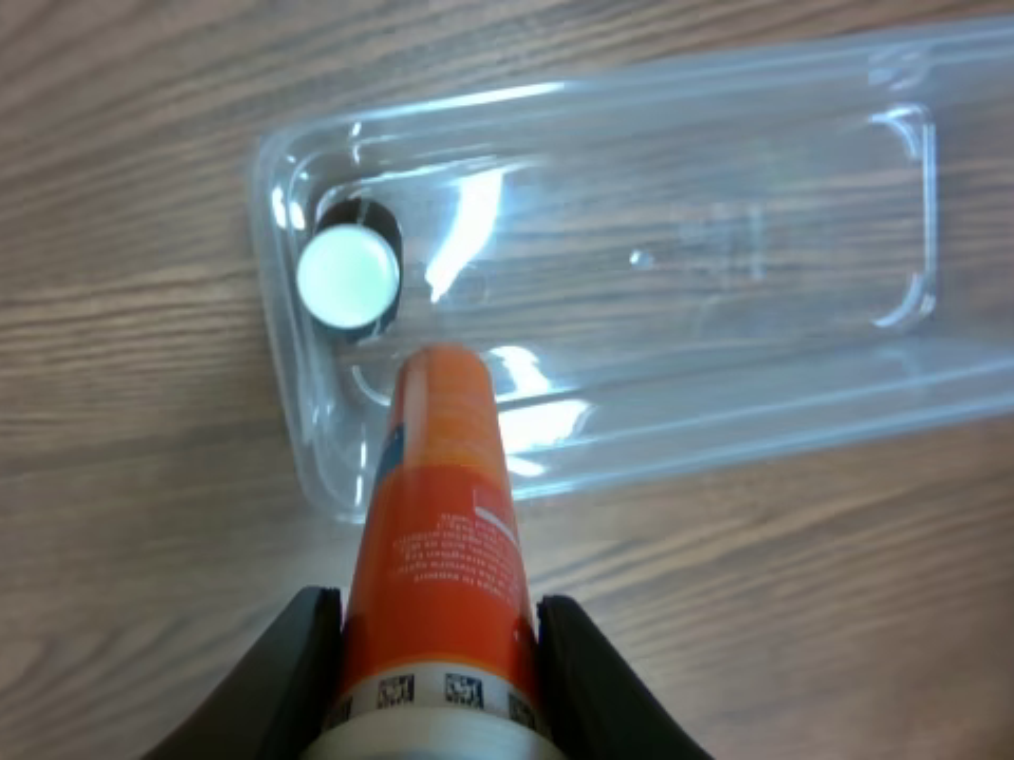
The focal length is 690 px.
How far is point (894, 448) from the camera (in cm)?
35.7
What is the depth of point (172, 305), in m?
0.307
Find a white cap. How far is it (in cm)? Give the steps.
Location: (347, 264)
Opposite edges: (311, 313), (383, 241)
Size in the image = √((383 - 311)² + (313 - 241)²) = 102 px
Physical size ≈ 2.9 cm
Distance = focal length × physical size / size in the image = 690 × 2.9 / 102 = 19.6 cm
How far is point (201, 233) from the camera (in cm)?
30.3
